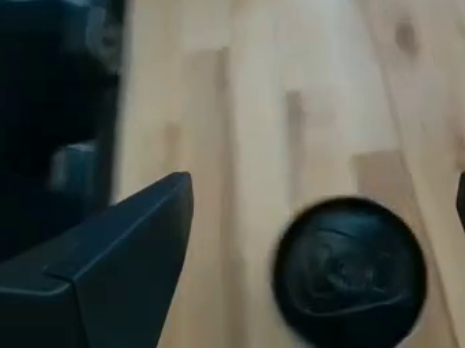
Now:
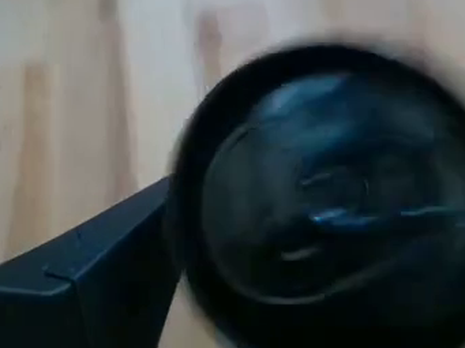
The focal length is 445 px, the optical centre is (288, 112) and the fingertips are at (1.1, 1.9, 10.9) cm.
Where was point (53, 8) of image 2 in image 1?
[185, 81]
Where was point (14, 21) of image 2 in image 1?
[158, 88]
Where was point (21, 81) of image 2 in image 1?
[162, 135]
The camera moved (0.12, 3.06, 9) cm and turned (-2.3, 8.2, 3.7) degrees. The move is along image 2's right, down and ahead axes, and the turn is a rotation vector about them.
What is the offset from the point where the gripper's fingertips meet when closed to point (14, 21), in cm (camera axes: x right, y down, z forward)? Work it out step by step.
Match in image 1: (158, 88)
Lens distortion: small
Without the rotation = (158, 88) rotated by (2.3, -8.2, -3.7) degrees = (83, 79)
Disparity in x = 83 - 14 = 69 px
Pixels from centre = 83 - 288 = -205 px
Depth = (focal length · move right - pixels from centre · move ahead) / disparity = (445 · 0.12 - (-205) · 9) / 69 = (53.4 - (-1845)) / 69 = 1898.4 / 69 = 27.5 cm
Right of the camera ≈ -17.2 cm
Down from the camera ≈ -5.7 cm
From the fingertips = (right, down, depth) - fingertips = (-17.2, -5.7, 27.5) - (1.1, 1.9, 10.9) = (-18.3, -7.6, 16.6) cm
Is that point where the fingertips would close? no
